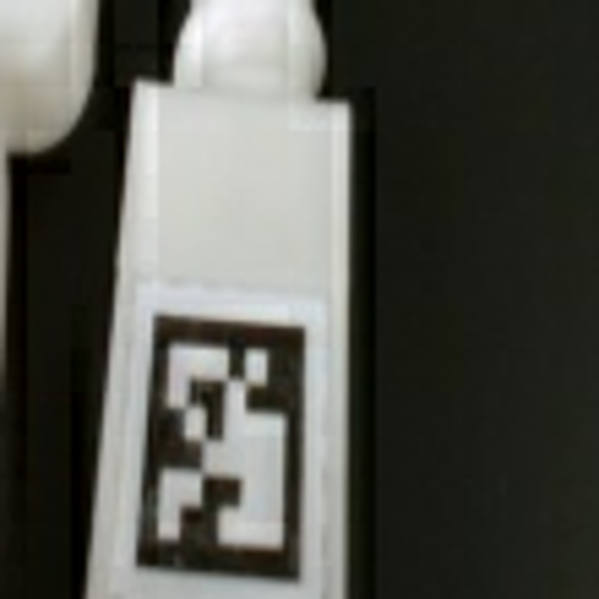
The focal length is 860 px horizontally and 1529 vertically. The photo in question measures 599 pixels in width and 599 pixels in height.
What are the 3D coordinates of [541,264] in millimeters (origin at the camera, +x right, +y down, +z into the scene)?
(43, -4, 155)

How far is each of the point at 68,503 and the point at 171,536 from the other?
40mm

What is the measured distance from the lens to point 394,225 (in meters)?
0.16

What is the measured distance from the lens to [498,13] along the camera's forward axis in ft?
0.56

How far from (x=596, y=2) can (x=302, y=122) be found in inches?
3.12

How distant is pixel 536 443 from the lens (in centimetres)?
14.4

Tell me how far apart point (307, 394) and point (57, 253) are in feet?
0.20

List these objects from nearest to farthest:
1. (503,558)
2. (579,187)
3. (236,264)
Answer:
(236,264) < (503,558) < (579,187)

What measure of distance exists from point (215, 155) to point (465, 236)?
0.05 m

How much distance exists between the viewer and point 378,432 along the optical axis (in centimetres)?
14.3

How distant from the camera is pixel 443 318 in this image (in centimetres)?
15.0

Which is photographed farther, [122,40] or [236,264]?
[122,40]

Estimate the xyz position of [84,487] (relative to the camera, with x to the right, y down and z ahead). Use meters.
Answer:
(-0.035, 0.017, 0.139)

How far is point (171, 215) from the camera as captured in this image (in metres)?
0.12

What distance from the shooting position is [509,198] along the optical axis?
158 mm

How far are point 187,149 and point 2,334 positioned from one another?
0.146 feet

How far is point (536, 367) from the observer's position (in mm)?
148

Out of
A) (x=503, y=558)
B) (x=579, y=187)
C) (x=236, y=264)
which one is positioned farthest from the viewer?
(x=579, y=187)

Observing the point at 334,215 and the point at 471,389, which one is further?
the point at 471,389

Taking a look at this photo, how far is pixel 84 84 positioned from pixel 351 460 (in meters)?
0.06

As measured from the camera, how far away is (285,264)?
11.6 centimetres

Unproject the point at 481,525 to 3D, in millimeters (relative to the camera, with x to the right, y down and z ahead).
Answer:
(30, 21, 139)

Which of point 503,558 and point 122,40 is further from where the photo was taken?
point 122,40
